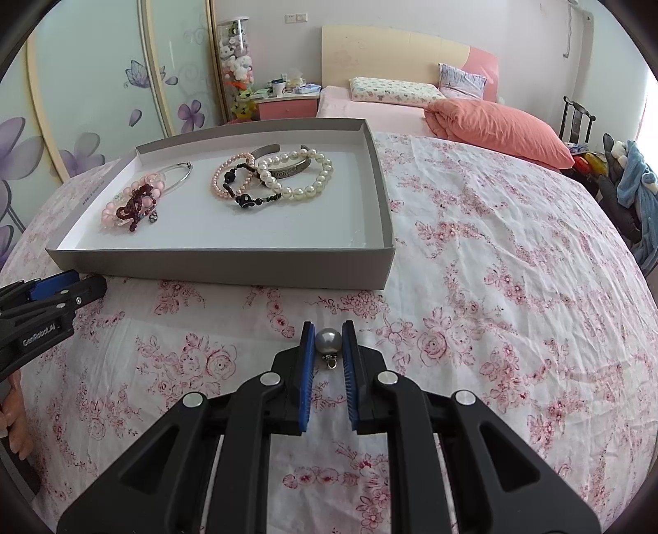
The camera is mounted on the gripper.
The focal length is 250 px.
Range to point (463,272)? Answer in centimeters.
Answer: 15.4 centimeters
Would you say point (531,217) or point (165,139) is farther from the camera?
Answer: point (165,139)
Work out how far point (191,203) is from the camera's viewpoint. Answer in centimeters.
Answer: 20.6 centimeters
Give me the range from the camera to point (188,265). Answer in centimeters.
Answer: 13.3 centimeters
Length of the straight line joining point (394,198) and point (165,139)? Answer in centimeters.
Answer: 30.8 centimeters
